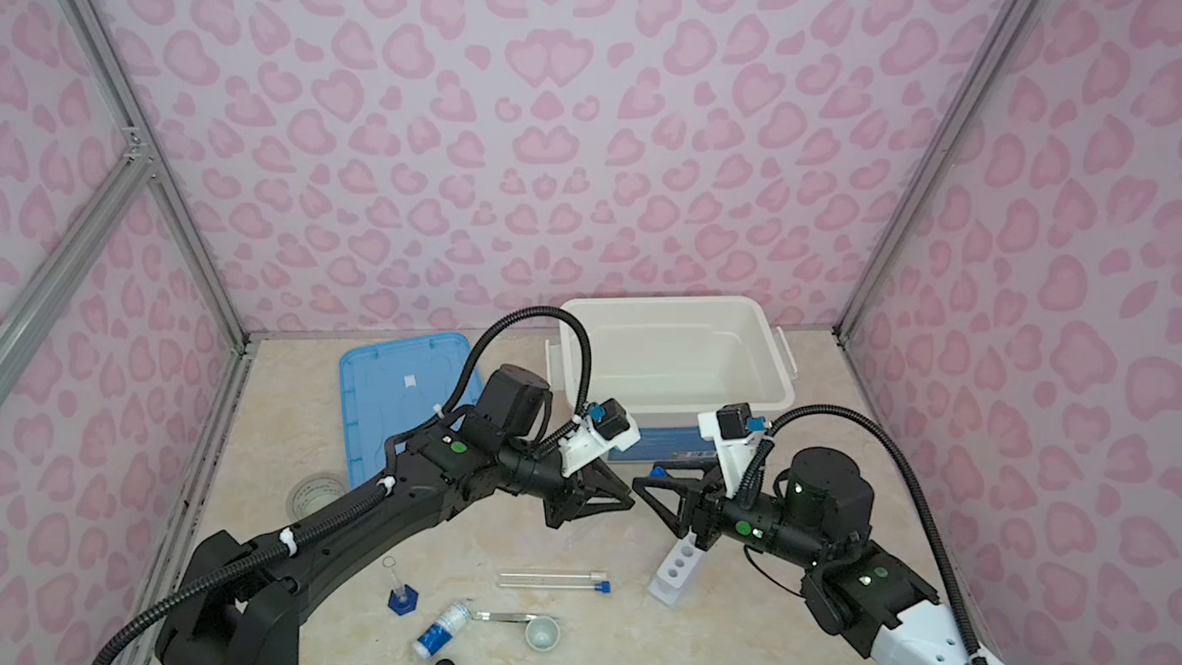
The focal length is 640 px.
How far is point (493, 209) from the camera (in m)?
1.061
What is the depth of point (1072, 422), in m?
0.790
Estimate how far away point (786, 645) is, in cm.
85.8
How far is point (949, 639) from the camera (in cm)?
51.0
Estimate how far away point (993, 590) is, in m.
0.908
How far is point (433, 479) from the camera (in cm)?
57.2
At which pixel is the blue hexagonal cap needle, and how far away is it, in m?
(401, 599), 0.894 m
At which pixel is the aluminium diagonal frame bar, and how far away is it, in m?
(133, 174), 0.891 m
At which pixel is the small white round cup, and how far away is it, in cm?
(542, 633), 85.6 cm
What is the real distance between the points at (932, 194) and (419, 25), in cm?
82.4
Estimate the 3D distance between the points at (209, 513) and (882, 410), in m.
1.174
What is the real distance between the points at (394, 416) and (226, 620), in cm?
62.5
